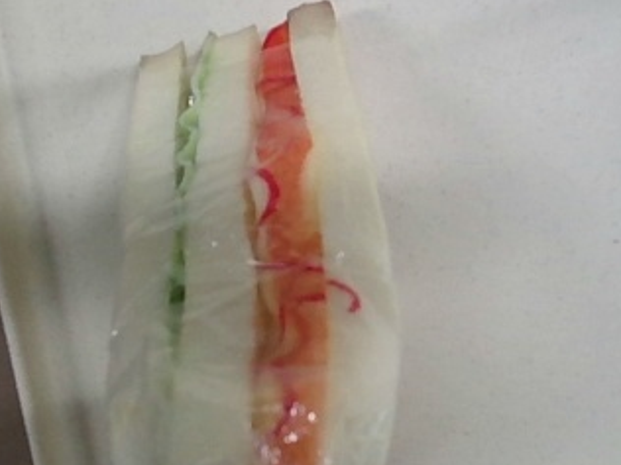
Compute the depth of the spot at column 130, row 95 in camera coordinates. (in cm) Close to 20.0 centimeters.
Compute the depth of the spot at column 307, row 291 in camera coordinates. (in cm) Close to 11.8 centimeters.
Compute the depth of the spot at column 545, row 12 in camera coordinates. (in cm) Close to 19.7 centimeters.
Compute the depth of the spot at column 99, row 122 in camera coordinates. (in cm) Close to 20.1 centimeters.
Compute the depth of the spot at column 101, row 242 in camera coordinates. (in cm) Close to 20.6 centimeters.
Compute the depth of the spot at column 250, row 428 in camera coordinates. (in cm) Close to 10.6 centimeters.
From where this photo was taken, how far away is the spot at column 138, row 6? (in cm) Close to 19.7 centimeters.
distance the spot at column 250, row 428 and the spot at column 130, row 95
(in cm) About 12.0 centimeters apart.
